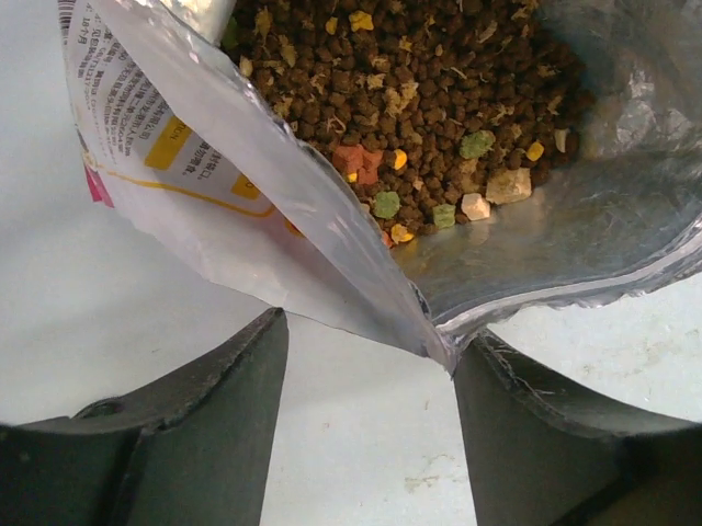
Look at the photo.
Q1. What's the z-distance of the spot at pixel (350,387) from the camera?
A1. approximately 33.3 cm

Q2. What's the z-distance of the spot at pixel (369,232) from the camera?
A2. approximately 10.5 cm

Q3. What's the z-distance of the spot at pixel (280,139) from the camera?
A3. approximately 9.7 cm

